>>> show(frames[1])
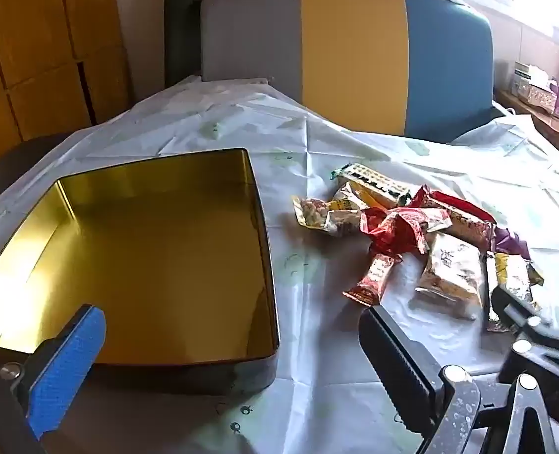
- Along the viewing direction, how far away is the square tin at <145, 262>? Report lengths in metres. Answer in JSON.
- {"estimate_m": 0.288}
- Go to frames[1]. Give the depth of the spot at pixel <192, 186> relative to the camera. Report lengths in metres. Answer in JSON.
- {"estimate_m": 0.386}
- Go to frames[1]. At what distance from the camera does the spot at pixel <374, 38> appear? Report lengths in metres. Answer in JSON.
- {"estimate_m": 0.852}
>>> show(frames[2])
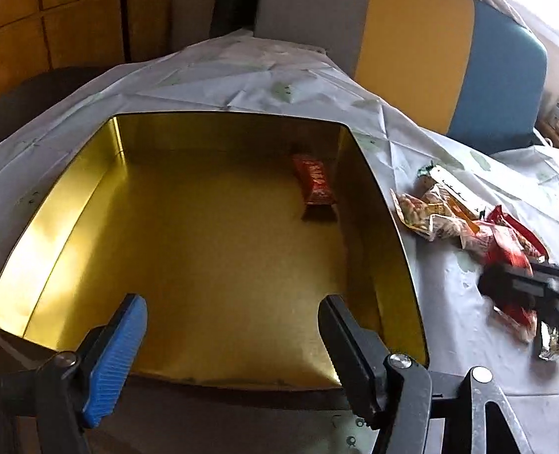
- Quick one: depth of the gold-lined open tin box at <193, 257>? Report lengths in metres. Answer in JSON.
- {"estimate_m": 0.240}
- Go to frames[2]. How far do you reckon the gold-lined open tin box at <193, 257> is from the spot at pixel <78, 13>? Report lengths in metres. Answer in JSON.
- {"estimate_m": 0.966}
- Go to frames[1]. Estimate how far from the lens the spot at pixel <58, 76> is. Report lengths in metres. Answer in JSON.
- {"estimate_m": 0.801}
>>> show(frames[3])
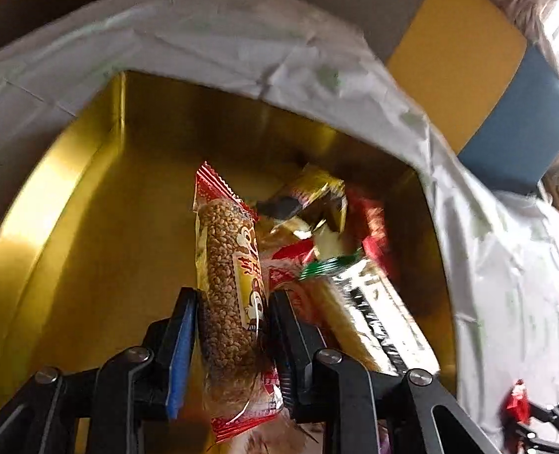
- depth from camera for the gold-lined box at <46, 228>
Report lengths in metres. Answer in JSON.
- {"estimate_m": 0.148}
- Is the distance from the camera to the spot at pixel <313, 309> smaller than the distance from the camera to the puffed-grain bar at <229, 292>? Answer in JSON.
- {"estimate": false}
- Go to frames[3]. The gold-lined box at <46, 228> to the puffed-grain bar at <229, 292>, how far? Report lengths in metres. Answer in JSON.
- {"estimate_m": 0.134}
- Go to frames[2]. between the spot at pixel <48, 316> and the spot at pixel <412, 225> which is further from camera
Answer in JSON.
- {"estimate": "spot at pixel <412, 225>"}
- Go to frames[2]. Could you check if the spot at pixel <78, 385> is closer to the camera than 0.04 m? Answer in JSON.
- {"estimate": false}
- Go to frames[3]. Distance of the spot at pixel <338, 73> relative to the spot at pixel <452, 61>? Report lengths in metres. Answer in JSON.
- {"estimate_m": 0.631}
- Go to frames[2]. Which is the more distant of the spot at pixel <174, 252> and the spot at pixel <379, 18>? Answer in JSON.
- {"estimate": "spot at pixel <379, 18>"}
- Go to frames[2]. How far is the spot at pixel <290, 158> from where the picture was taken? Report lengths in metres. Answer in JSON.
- {"estimate_m": 0.351}
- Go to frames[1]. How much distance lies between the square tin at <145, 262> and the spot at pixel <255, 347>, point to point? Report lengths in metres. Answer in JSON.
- {"estimate_m": 0.147}
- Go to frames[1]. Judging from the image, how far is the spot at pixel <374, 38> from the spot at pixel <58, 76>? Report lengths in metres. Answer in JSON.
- {"estimate_m": 1.145}
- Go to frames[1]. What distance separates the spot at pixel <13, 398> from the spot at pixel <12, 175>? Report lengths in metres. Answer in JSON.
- {"estimate_m": 0.699}
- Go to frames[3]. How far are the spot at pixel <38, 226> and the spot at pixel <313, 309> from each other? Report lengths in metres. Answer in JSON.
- {"estimate_m": 0.168}
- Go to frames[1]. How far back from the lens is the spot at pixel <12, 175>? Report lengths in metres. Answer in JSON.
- {"estimate_m": 0.475}
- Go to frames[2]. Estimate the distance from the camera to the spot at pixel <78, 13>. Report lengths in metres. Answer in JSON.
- {"estimate_m": 0.625}
